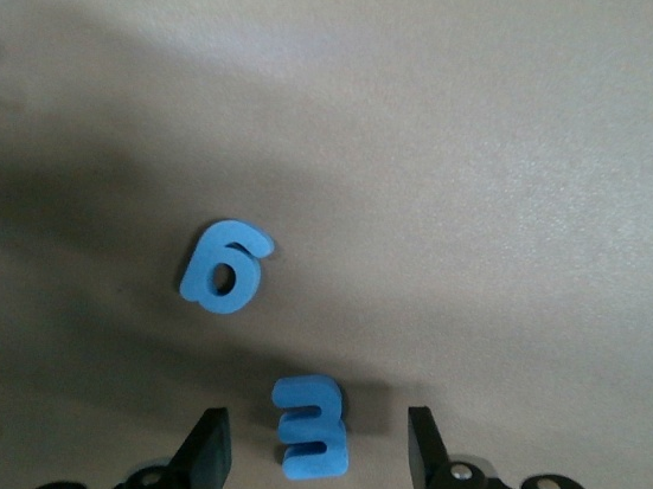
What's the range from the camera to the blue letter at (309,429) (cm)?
Approx. 16.3 centimetres
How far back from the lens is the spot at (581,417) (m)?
Approx. 0.160 metres
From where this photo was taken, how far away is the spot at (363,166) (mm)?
Approx. 157 millimetres
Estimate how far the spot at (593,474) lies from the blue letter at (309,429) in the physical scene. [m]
Approx. 0.107 metres
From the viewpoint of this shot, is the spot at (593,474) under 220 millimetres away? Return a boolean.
True
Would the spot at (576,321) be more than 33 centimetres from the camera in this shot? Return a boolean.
False
